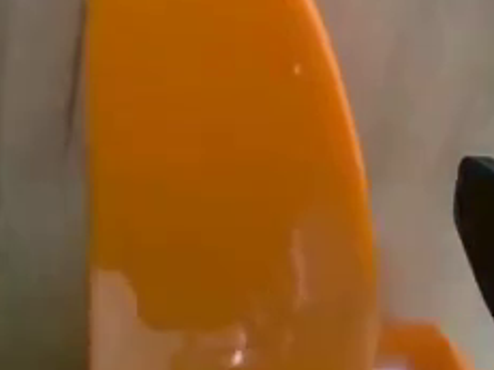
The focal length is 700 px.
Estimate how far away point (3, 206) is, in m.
0.12
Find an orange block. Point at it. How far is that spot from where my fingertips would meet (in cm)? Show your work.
Where the fingertips would meet: pixel (231, 204), depth ≈ 10.9 cm
Orange block: pixel (219, 172), depth ≈ 8.3 cm
Forward = object depth - fingertip depth = 8.3 - 10.9 = -2.6 cm
Right of the fingertips ≈ -0.4 cm
Down from the fingertips ≈ -0.8 cm
Total distance = sqrt(forward^2 + right^2 + down^2) = sqrt((-2.6)^2 + (-0.4)^2 + (-0.8)^2) = 2.7 cm
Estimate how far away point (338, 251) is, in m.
0.09
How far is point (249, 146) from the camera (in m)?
0.08
